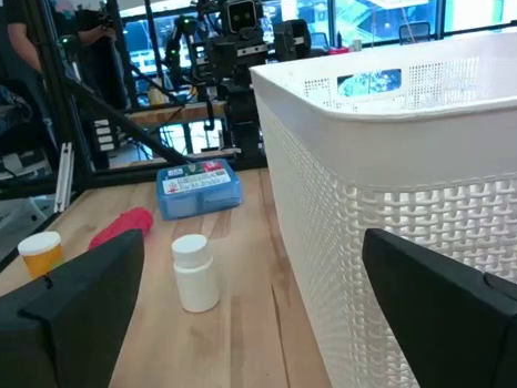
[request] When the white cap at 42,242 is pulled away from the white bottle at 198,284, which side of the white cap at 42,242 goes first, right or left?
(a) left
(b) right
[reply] (a) left
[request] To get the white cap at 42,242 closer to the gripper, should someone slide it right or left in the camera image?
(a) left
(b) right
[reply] (b) right
